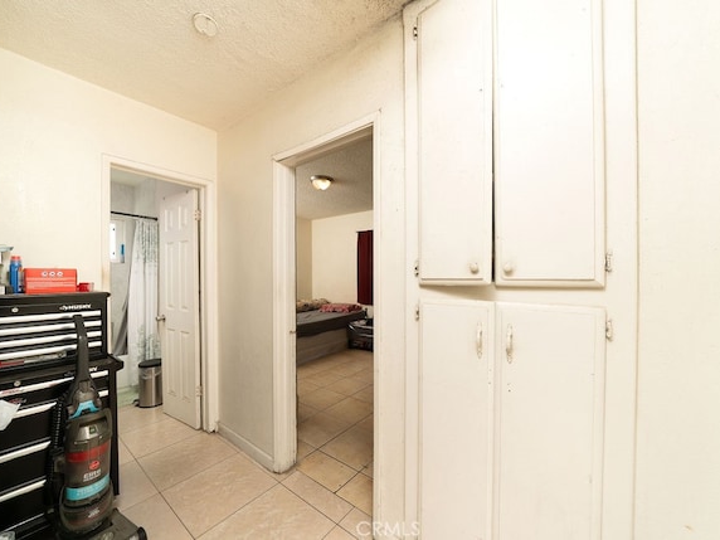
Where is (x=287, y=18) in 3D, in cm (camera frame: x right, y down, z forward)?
(-35, -122, 138)

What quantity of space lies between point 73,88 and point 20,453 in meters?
2.05

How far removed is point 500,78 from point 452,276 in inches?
30.0

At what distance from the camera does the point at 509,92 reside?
103cm

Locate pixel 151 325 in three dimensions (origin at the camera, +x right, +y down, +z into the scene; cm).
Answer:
(-247, 66, 342)

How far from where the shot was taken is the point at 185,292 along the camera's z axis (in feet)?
8.32

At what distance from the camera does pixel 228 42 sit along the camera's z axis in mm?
1515

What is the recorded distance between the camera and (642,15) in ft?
2.74

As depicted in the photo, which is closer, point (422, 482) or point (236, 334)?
point (422, 482)

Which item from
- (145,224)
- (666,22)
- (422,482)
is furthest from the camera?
(145,224)

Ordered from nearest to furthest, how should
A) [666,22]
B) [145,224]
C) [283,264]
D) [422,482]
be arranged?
1. [666,22]
2. [422,482]
3. [283,264]
4. [145,224]

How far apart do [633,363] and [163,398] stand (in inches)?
142

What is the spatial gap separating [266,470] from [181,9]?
105 inches

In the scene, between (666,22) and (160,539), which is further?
(160,539)

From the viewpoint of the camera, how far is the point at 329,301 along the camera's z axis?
632 centimetres

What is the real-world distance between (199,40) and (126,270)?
314 centimetres

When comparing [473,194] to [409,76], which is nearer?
[473,194]

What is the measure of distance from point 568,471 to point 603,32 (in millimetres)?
1426

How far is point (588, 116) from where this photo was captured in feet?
2.91

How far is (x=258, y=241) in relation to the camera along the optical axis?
208cm

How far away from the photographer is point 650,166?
0.83 meters

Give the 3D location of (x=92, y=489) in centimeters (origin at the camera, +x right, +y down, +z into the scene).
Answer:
(-118, 97, 128)

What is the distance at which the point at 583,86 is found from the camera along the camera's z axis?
35.3 inches
